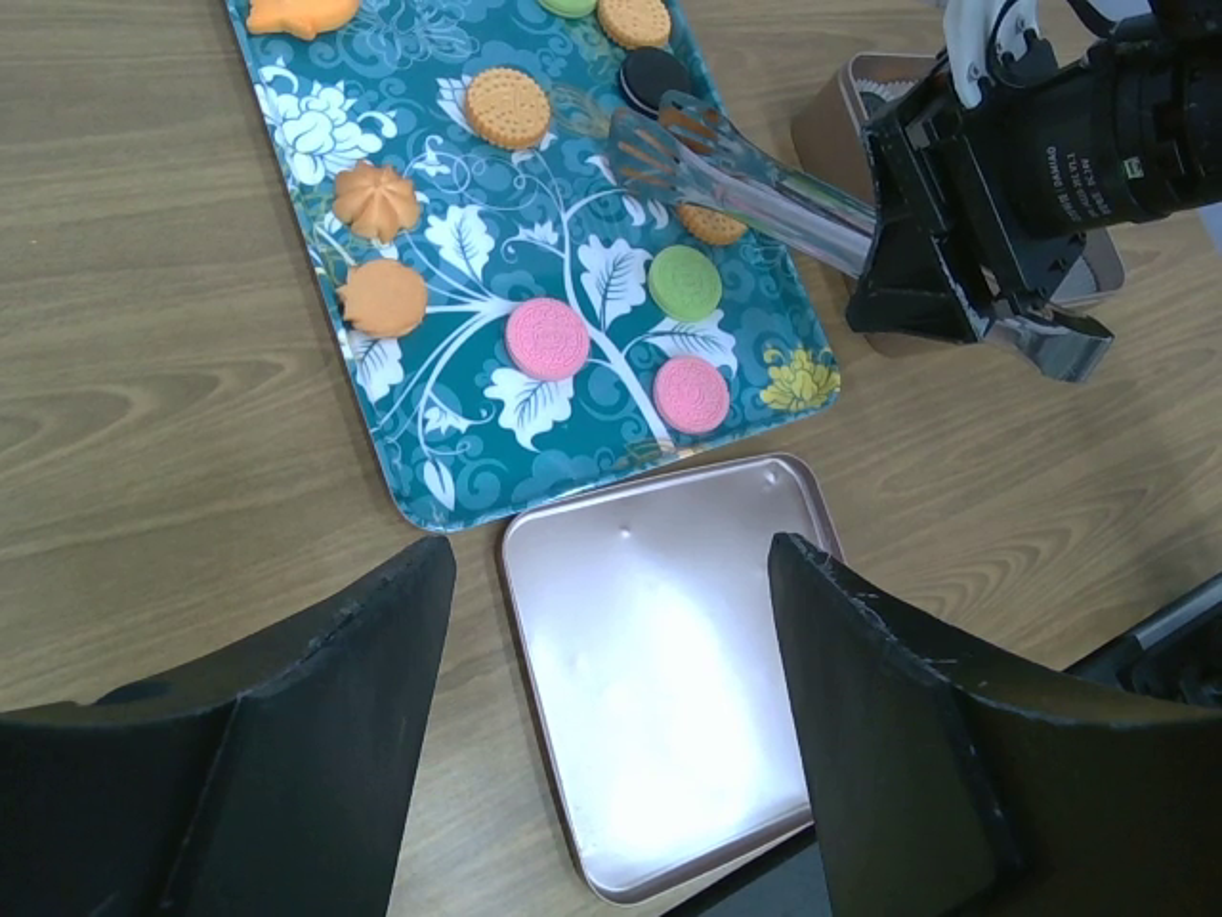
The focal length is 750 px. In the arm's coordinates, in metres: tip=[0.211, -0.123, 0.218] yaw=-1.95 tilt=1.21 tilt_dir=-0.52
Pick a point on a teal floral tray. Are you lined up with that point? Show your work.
Teal floral tray: pixel (478, 444)
Spot straight below the gripper: (458, 633)
Error right in the picture: about 0.004 m
Error up in the picture: about 0.090 m
Picture right, in the arm's axes = (cos(yaw), sin(yaw)) = (cos(-1.95), sin(-1.95)) = (-0.370, -0.929)
Picture up, in the arm's axes = (-sin(yaw), cos(yaw)) = (0.929, -0.370)
Move = error right * picture right + error up * picture up = 0.004 * (-0.370, -0.929) + 0.090 * (0.929, -0.370) = (0.082, -0.037) m
Target = tip + move = (0.211, -0.123) + (0.082, -0.037) = (0.293, -0.160) m
Distance to move = sqrt(0.082^2 + (-0.037)^2) = 0.090 m
Lined up (within 0.02 m)? 0.090 >= 0.02, so no
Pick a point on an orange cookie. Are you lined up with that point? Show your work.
Orange cookie: pixel (384, 297)
Spot straight below the gripper: (458, 633)
Error right in the picture: about -0.046 m
Error up in the picture: about 0.153 m
Picture right, in the arm's axes = (cos(yaw), sin(yaw)) = (cos(-1.95), sin(-1.95)) = (-0.370, -0.929)
Picture up, in the arm's axes = (-sin(yaw), cos(yaw)) = (0.929, -0.370)
Move = error right * picture right + error up * picture up = -0.046 * (-0.370, -0.929) + 0.153 * (0.929, -0.370) = (0.159, -0.014) m
Target = tip + move = (0.211, -0.123) + (0.159, -0.014) = (0.370, -0.137) m
Distance to move = sqrt(0.159^2 + (-0.014)^2) = 0.160 m
Lined up (within 0.02 m)? 0.160 >= 0.02, so no
